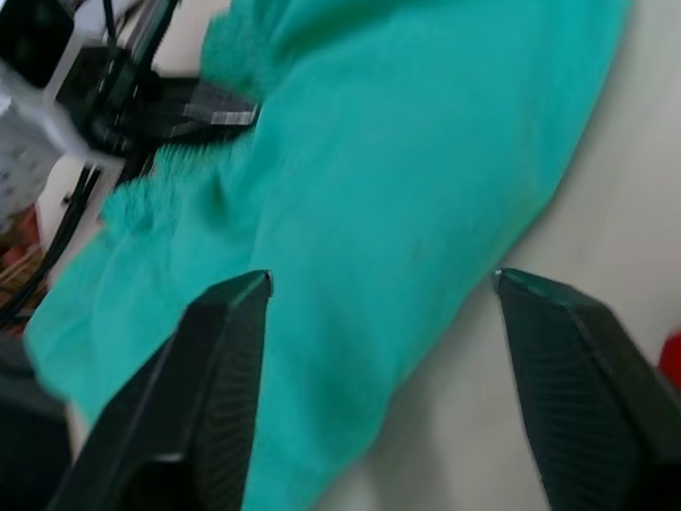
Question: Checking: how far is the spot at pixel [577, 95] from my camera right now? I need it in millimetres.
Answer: Around 139mm.

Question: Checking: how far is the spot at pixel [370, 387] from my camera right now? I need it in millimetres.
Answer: Around 136mm.

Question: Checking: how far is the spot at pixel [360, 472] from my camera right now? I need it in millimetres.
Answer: Around 141mm.

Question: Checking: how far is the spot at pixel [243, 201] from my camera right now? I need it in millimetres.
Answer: Around 211mm.

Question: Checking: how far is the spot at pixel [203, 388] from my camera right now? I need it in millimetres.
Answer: Around 63mm.

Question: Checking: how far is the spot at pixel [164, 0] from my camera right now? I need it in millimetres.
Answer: Around 260mm.

